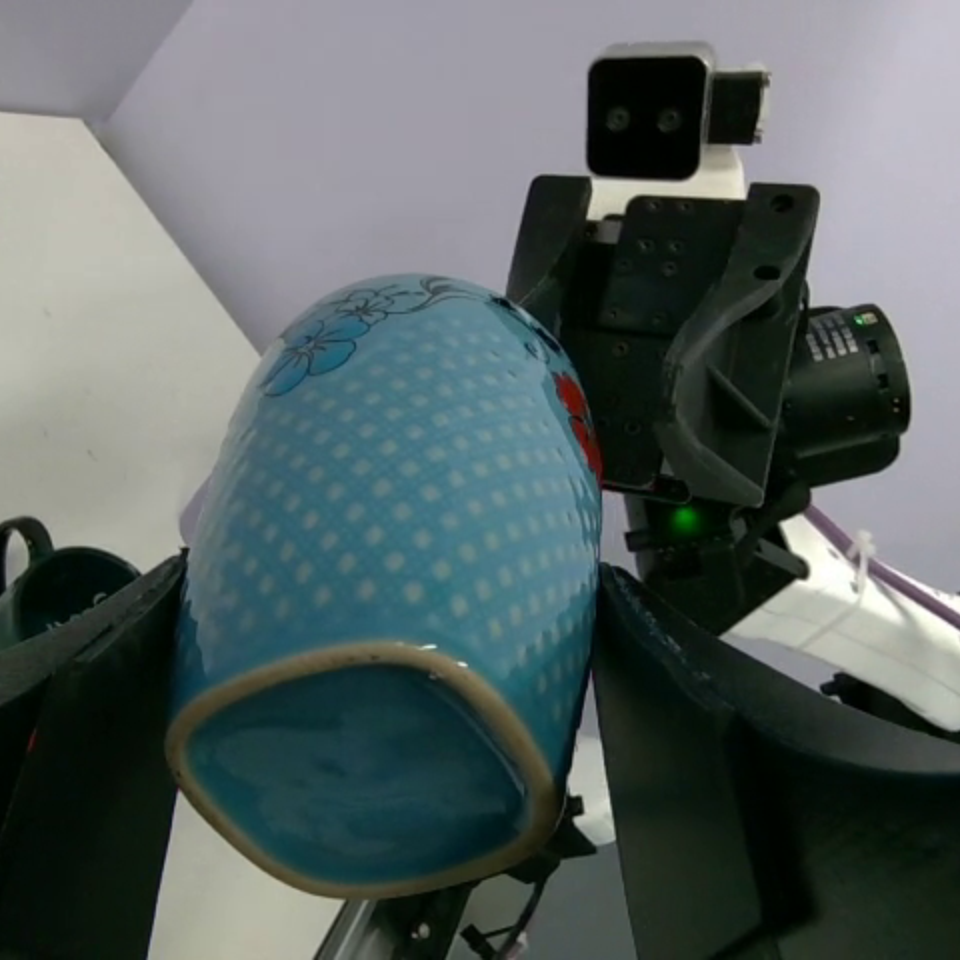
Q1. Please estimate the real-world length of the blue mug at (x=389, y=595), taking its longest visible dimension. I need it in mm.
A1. 117 millimeters

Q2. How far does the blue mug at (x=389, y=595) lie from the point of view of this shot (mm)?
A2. 104 millimeters

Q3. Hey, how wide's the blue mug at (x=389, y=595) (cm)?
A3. 6.4 centimeters

